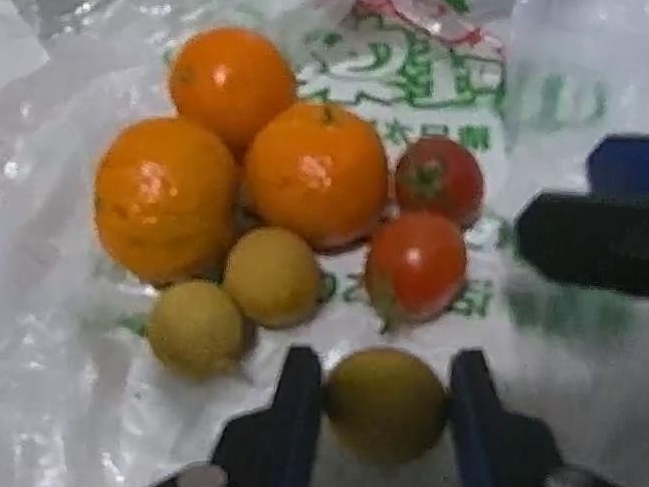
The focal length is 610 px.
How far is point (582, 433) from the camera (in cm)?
13.7
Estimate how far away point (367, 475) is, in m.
0.134
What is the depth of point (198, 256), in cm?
15.2
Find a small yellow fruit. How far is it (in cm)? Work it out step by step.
Pixel: (272, 271)
Opposite edges: (242, 236), (306, 319)
Apparent span = sqrt((306 - 242)**2 + (319 - 236)**2) = 105 px
Real span ~ 2.7 cm
Depth = focal length * real span / apparent span = 610 * 2.7 / 105 = 15.7 cm
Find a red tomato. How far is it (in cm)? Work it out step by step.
Pixel: (415, 267)
Opposite edges: (406, 213), (423, 321)
Apparent span = sqrt((423 - 406)**2 + (321 - 213)**2) = 109 px
Real span ~ 2.7 cm
Depth = focal length * real span / apparent span = 610 * 2.7 / 109 = 15.1 cm
